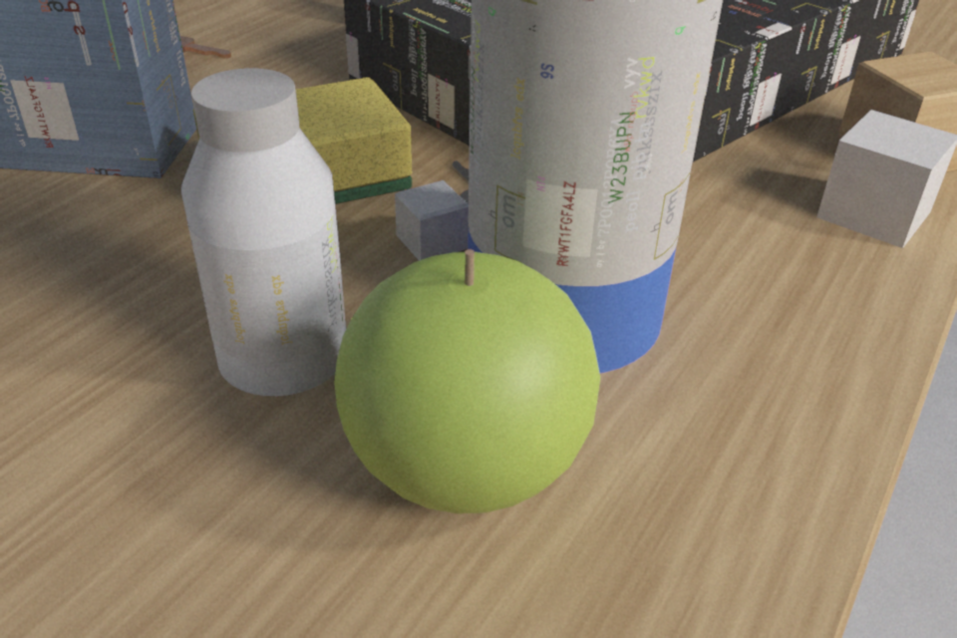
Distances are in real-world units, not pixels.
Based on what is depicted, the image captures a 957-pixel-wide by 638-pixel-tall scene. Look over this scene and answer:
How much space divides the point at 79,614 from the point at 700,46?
0.236m

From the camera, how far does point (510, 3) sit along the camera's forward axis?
254 mm

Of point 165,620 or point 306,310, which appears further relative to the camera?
point 306,310

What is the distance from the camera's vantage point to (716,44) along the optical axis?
435 millimetres

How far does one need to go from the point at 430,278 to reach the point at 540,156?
5.6 centimetres

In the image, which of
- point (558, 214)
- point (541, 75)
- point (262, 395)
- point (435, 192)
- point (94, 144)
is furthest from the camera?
point (94, 144)

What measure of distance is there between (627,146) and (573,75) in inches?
1.12

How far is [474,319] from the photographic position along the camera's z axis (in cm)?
23.8

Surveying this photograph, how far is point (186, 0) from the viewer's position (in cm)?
61.7

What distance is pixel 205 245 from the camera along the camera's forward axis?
0.923 ft

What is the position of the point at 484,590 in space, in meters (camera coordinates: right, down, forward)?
(0.002, 0.076, 0.255)

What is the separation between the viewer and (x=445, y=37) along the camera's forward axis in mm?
439

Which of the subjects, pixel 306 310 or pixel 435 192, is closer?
pixel 306 310

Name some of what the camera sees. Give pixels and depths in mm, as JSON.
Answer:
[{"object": "block", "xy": [432, 220], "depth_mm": 368}, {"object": "bottle", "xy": [263, 235], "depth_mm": 274}]

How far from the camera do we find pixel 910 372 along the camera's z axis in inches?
13.05

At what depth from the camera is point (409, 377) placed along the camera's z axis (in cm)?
23.5

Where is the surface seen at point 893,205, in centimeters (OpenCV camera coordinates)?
(17.8, -4.8, 38.9)

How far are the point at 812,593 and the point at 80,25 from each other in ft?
1.168
